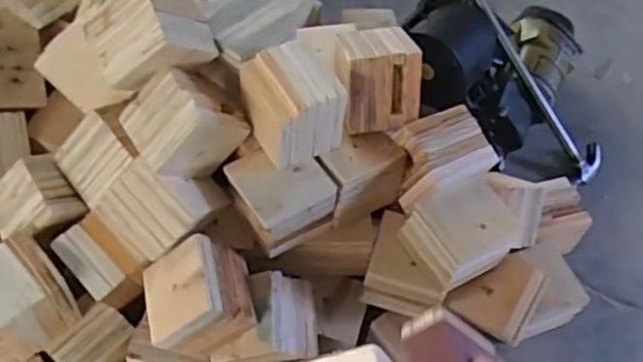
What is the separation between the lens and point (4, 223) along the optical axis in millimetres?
829

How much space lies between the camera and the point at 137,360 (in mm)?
804

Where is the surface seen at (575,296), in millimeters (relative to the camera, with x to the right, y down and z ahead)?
(332, 151, 895)

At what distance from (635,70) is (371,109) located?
710 millimetres

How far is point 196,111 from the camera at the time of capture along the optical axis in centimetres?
71.3

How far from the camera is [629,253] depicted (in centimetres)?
103.5

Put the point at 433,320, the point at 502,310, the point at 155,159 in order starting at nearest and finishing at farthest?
the point at 433,320
the point at 155,159
the point at 502,310

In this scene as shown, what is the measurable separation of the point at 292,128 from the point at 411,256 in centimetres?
21.5

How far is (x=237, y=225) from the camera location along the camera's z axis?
83.1cm

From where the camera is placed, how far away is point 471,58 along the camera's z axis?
1.012 m

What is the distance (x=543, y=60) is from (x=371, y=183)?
483 mm

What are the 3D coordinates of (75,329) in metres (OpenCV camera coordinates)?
(-0.293, 0.177, 0.816)

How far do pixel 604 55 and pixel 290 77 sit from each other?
78.3 cm

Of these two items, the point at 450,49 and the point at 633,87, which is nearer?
the point at 450,49

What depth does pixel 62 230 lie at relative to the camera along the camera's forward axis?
0.795 meters

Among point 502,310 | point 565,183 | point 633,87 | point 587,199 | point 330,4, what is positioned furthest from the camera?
point 330,4

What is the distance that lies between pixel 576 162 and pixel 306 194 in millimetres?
538

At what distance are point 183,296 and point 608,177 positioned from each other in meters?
0.740

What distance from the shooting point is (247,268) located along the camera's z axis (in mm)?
790

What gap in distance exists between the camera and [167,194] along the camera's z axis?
742 mm

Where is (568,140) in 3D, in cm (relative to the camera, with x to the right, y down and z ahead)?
(39.4, -6.4, 109.2)

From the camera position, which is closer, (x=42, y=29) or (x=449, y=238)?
(x=449, y=238)

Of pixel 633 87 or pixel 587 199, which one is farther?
pixel 633 87
